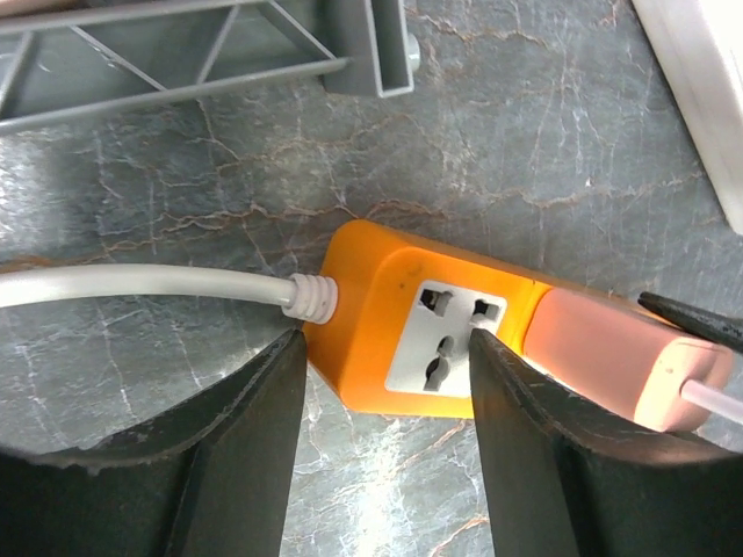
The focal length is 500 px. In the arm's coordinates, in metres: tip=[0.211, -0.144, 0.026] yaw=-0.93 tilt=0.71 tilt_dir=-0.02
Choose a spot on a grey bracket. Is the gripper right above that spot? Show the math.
Grey bracket: pixel (6, 76)
Where the gripper would land: (385, 343)
Offset right in the picture ≈ -0.077 m
Offset up in the picture ≈ 0.072 m
Picture right, in the arm's axes = (cos(yaw), sin(yaw)) = (cos(-0.93), sin(-0.93)) = (0.598, -0.802)
Picture up, in the arm's axes = (-sin(yaw), cos(yaw)) = (0.802, 0.598)
Move = offset right * picture right + offset up * picture up = -0.077 * (0.598, -0.802) + 0.072 * (0.802, 0.598) = (0.012, 0.105) m
Target = tip + move = (0.211, -0.144) + (0.012, 0.105) = (0.223, -0.039) m
Distance to move = sqrt(0.012^2 + 0.105^2) = 0.106 m
Lined up (within 0.02 m)? 0.106 >= 0.02, so no
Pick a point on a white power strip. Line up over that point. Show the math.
White power strip: pixel (718, 40)
Where the gripper would land: (385, 343)
Offset right in the picture ≈ 0.117 m
Offset up in the picture ≈ 0.086 m
Picture right, in the arm's axes = (cos(yaw), sin(yaw)) = (cos(-0.93), sin(-0.93)) = (0.598, -0.802)
Picture up, in the arm's axes = (-sin(yaw), cos(yaw)) = (0.802, 0.598)
Move = offset right * picture right + offset up * picture up = 0.117 * (0.598, -0.802) + 0.086 * (0.802, 0.598) = (0.139, -0.042) m
Target = tip + move = (0.211, -0.144) + (0.139, -0.042) = (0.350, -0.186) m
Distance to move = sqrt(0.139^2 + (-0.042)^2) = 0.145 m
Already lined up (within 0.02 m)? 0.145 >= 0.02, so no
